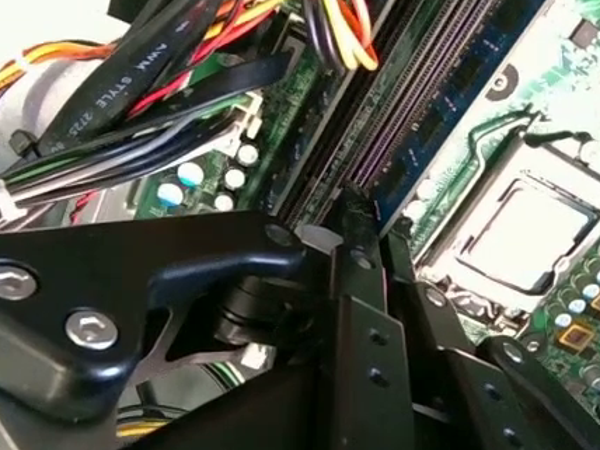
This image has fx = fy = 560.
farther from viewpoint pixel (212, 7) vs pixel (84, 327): pixel (212, 7)
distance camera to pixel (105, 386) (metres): 0.068
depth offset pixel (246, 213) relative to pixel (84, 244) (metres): 0.030
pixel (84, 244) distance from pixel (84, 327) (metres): 0.019
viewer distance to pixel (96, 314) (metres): 0.074
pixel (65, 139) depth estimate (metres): 0.115
